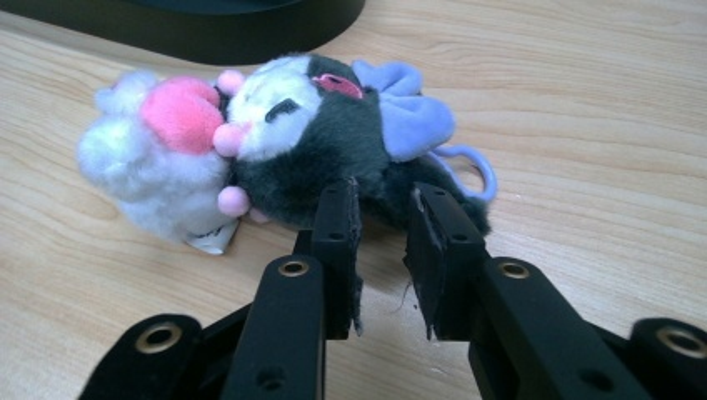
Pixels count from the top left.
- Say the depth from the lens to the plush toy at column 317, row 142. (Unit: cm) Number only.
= 11.2
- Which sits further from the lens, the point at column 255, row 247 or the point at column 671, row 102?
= point at column 671, row 102
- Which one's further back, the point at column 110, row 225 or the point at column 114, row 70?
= point at column 114, row 70
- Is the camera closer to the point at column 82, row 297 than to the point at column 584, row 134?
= Yes.
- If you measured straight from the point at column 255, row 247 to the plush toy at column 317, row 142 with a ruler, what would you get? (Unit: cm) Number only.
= 5.4
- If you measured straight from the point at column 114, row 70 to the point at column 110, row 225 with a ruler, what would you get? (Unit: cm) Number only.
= 10.0
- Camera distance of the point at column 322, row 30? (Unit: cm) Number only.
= 20.1
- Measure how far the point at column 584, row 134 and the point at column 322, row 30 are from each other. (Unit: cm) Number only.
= 14.5
